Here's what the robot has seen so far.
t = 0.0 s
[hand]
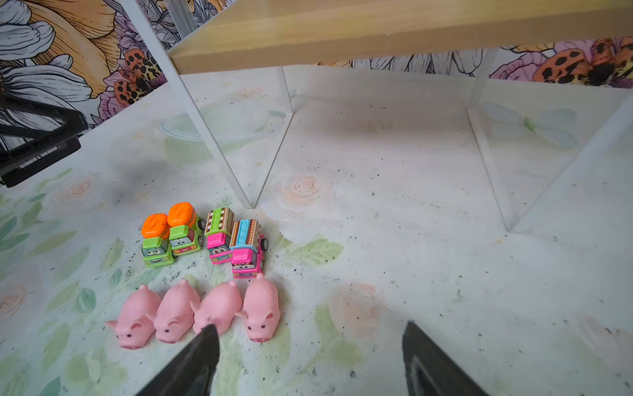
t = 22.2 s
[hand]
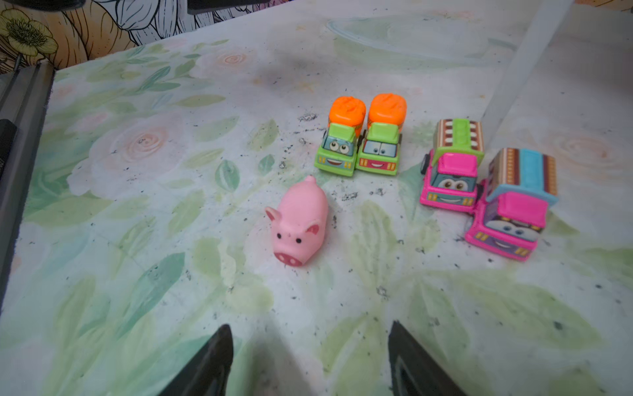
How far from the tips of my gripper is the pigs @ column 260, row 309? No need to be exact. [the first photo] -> 4 inches in a straight line.
